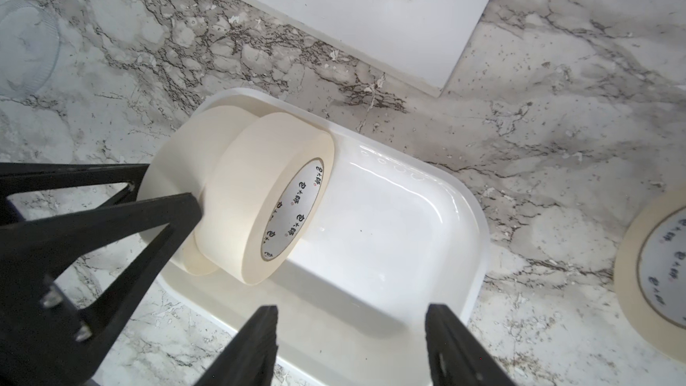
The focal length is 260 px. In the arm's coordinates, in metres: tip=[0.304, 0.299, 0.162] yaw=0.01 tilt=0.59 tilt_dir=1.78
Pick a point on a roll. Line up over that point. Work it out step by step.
Roll: pixel (266, 184)
Where the gripper would land: (371, 253)
Offset right in the image ~ -0.054 m
Offset up in the image ~ 0.051 m
Image right, in the arm's axes = (cos(yaw), sin(yaw)) = (cos(0.01), sin(0.01)) = (1.000, 0.010)
Image up, in the arm's axes = (-sin(yaw), cos(yaw)) = (-0.010, 1.000)
Move = offset right * image right + offset up * image up = -0.054 * (1.000, 0.010) + 0.051 * (-0.010, 1.000) = (-0.055, 0.050) m
New position = tip + move = (0.304, 0.299) + (-0.055, 0.050) = (0.249, 0.349) m
Distance to move = sqrt((-0.055)**2 + 0.050**2) = 0.074 m
Lined up before the move (within 0.02 m)? 0.074 >= 0.02, so no
